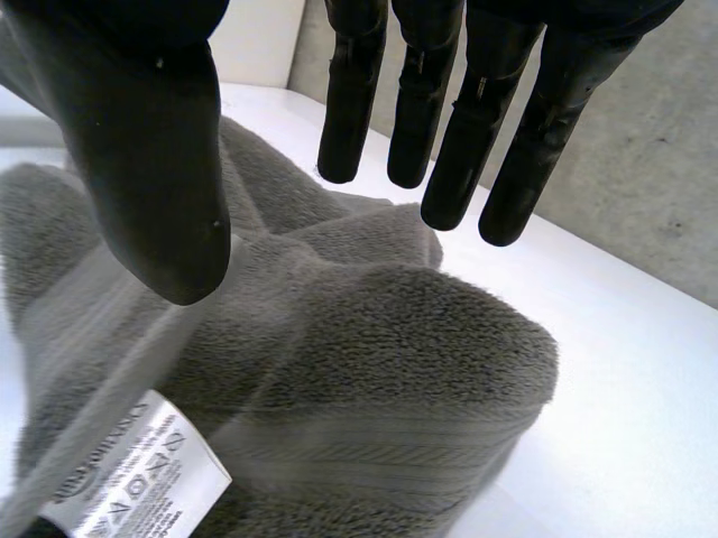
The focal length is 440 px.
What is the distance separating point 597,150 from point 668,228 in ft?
0.48

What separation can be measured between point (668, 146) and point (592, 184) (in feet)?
0.33

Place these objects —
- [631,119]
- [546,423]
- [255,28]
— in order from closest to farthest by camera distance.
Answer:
[546,423]
[631,119]
[255,28]

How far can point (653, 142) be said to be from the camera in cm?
59.8

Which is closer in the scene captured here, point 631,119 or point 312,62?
point 631,119

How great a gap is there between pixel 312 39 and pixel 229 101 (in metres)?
0.29

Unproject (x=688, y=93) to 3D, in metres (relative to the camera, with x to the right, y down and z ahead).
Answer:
(0.430, -0.222, 0.564)

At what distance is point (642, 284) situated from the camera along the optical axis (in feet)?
1.95

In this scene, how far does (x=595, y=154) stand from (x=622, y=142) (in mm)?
37

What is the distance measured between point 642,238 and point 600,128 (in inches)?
6.67

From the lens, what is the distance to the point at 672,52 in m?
0.56

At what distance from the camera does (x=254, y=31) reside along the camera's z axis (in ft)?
2.75

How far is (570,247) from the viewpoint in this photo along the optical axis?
628 millimetres

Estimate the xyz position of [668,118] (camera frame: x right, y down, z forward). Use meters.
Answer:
(0.417, -0.196, 0.583)

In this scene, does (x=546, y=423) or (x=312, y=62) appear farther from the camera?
(x=312, y=62)

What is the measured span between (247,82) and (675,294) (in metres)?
0.82

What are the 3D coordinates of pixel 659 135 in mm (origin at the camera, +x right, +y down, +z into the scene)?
(412, -177, 593)

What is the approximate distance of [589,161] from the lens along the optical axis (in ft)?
2.14

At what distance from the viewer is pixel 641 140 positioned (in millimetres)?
607

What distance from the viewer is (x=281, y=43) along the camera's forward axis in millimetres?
895

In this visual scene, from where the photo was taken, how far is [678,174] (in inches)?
23.19

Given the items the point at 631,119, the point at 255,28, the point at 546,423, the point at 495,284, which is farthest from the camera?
the point at 255,28
